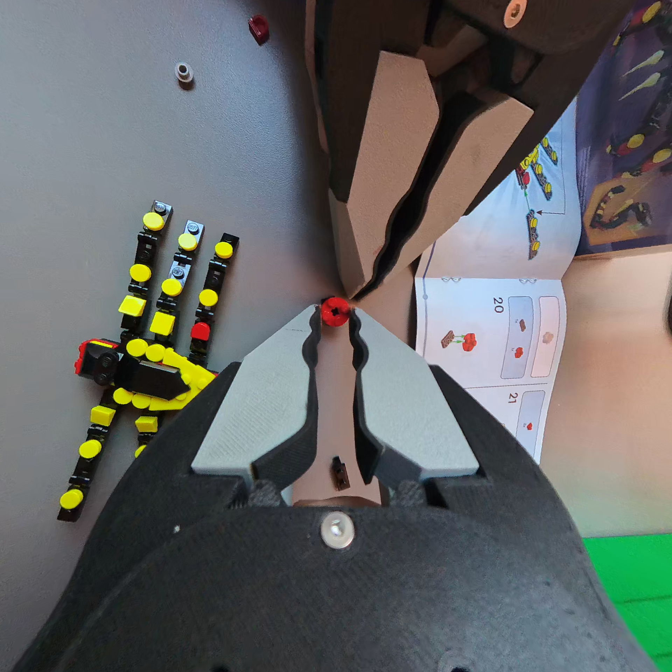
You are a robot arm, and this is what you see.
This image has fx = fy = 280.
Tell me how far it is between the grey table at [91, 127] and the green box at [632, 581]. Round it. About 16in.
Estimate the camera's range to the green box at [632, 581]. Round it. About 7in.
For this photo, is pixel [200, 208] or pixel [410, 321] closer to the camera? Pixel [200, 208].
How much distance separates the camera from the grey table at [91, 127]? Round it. About 5in.
